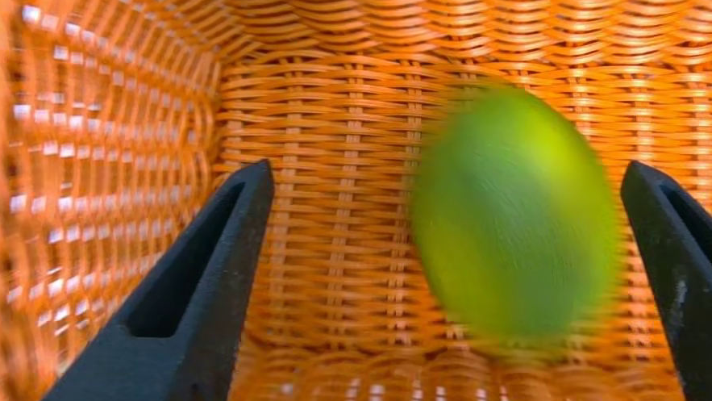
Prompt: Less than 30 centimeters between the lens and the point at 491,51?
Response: Yep.

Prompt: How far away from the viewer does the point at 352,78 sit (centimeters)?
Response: 22

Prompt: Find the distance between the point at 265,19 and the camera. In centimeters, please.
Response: 20

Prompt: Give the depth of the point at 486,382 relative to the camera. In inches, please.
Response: 8

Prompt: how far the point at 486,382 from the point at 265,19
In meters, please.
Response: 0.16

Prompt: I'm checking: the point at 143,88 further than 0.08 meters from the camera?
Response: Yep.

